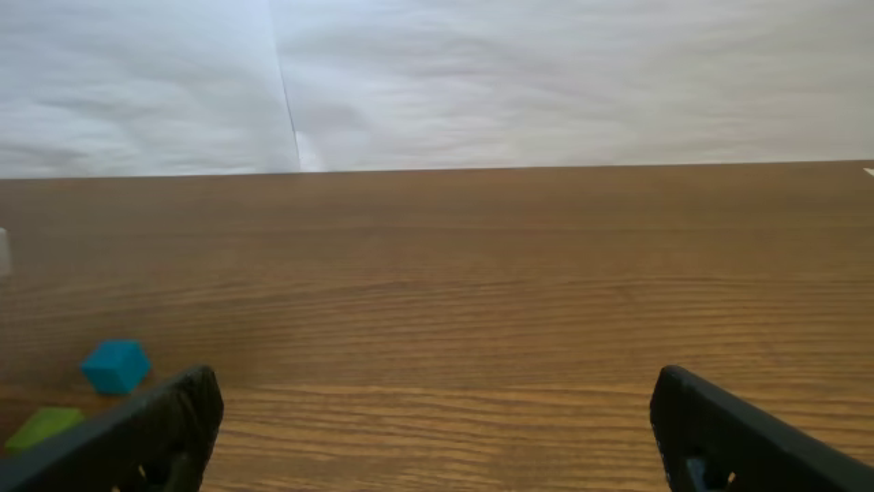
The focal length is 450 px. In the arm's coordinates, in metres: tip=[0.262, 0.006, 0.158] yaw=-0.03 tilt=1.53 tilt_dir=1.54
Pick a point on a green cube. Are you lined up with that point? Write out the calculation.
Green cube: at (52, 418)
Going straight down, the gripper lands: below the image
Gap right in the image ≈ -0.237 m
Gap up in the image ≈ 0.103 m
Image right, in the arm's axes = (cos(yaw), sin(yaw)) = (cos(-0.03), sin(-0.03)) = (1.000, -0.030)
Image up, in the arm's axes = (-sin(yaw), cos(yaw)) = (0.030, 1.000)
Move = gap right * image right + gap up * image up = -0.237 * (1.000, -0.030) + 0.103 * (0.030, 1.000) = (-0.234, 0.110) m
Target = tip + move = (0.262, 0.006) + (-0.234, 0.110) = (0.028, 0.116) m
Distance to move = sqrt((-0.234)^2 + 0.110^2) = 0.259 m
Lined up (within 0.02 m)? 0.259 >= 0.02, so no
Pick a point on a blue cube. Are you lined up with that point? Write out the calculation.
Blue cube: at (116, 364)
Going straight down, the gripper lands: below the image
Gap right in the image ≈ -0.231 m
Gap up in the image ≈ 0.151 m
Image right, in the arm's axes = (cos(yaw), sin(yaw)) = (cos(-0.03), sin(-0.03)) = (1.000, -0.030)
Image up, in the arm's axes = (-sin(yaw), cos(yaw)) = (0.030, 1.000)
Move = gap right * image right + gap up * image up = -0.231 * (1.000, -0.030) + 0.151 * (0.030, 1.000) = (-0.226, 0.158) m
Target = tip + move = (0.262, 0.006) + (-0.226, 0.158) = (0.036, 0.164) m
Distance to move = sqrt((-0.226)^2 + 0.158^2) = 0.276 m
Lined up (within 0.02 m)? 0.276 >= 0.02, so no
